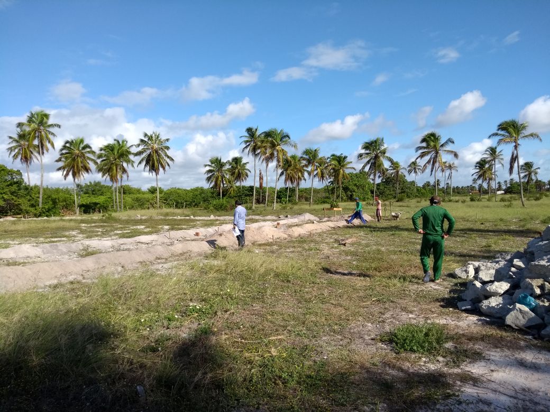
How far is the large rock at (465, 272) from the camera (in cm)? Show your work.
Edges: (454, 276), (474, 268)
Real size ≈ 40.9 cm
Apparent size = √((474 − 454)² + (276 − 268)²) = 22 px
Focal length ≈ 350 px
Depth = focal length × real size / apparent size = 350 × 40.9 / 22 = 650.7 cm
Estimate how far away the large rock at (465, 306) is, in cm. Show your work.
Edges: (457, 306), (474, 304)
Real size ≈ 24.1 cm
Apparent size = √((474 − 457)² + (306 − 304)²) = 17 px
Depth = focal length × real size / apparent size = 350 × 24.1 / 17 = 496.2 cm
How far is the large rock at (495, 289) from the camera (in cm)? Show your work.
Edges: (479, 290), (510, 286)
Real size ≈ 43.0 cm
Apparent size = √((510 − 479)² + (290 − 286)²) = 31 px
Depth = focal length × real size / apparent size = 350 × 43.0 / 31 = 485.5 cm
